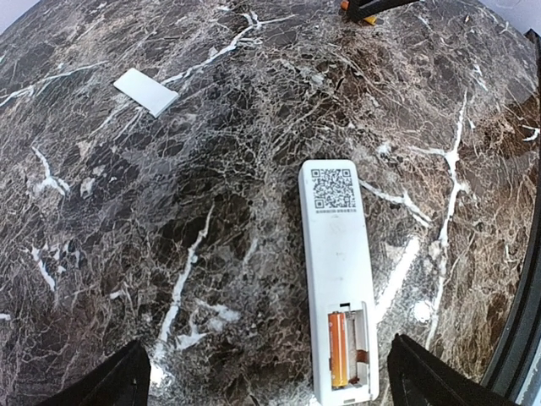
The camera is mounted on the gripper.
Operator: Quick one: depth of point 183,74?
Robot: ~22.3 cm
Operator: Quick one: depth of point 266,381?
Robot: ~15.2 cm
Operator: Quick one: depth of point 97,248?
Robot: ~17.4 cm
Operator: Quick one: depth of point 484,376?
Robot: ~15.0 cm
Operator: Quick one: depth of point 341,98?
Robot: ~22.0 cm
